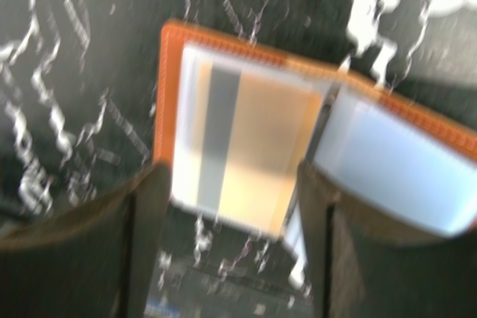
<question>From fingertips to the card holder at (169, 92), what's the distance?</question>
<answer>approximately 0.051 m</answer>
